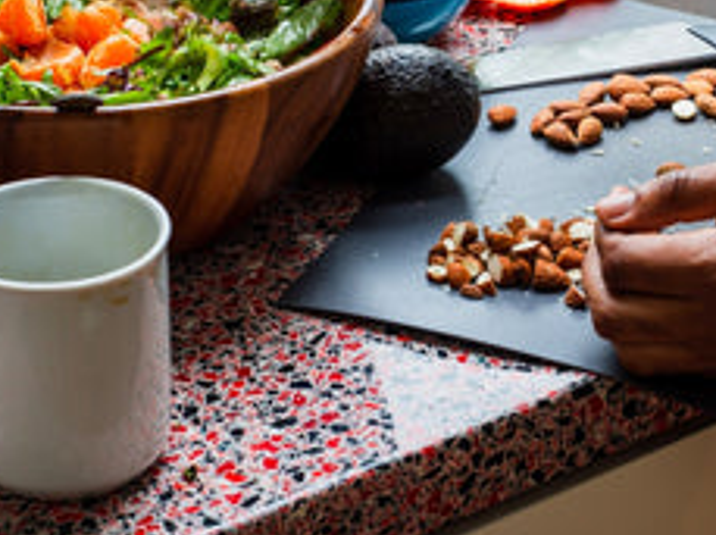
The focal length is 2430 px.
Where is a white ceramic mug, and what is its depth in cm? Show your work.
Pixel: (60, 333)
Opposite edges: (51, 176), (67, 495)
Size in pixels = sqrt((67 - 51)^2 + (495 - 176)^2) = 319 px
Real size: about 11.6 cm
Distance = focal length * real size / size in pixels = 2430 * 11.6 / 319 = 88.4 cm
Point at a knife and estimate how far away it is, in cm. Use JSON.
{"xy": [708, 42], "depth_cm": 124.0}
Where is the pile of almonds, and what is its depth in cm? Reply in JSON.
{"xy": [645, 101], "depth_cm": 117.8}
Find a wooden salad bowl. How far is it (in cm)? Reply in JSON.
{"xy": [132, 136], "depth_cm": 94.8}
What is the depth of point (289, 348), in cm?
98.9
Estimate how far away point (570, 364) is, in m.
0.988
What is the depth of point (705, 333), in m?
0.976
